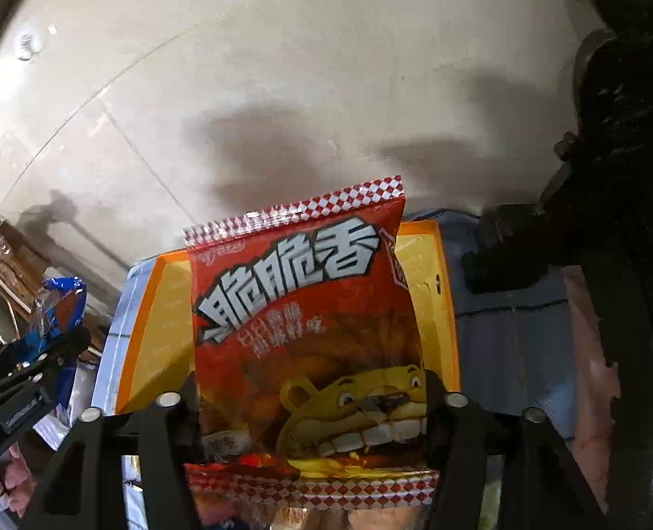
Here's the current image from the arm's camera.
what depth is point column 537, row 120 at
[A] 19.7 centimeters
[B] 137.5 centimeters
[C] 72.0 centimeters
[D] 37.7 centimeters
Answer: A
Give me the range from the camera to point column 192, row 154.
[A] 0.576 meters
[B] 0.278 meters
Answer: B
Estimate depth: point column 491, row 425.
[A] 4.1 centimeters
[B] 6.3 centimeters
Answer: B
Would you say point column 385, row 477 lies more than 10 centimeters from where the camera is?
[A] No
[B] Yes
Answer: A
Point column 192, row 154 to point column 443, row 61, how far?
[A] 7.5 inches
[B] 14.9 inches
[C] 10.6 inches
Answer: C
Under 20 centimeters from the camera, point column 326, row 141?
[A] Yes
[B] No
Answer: B
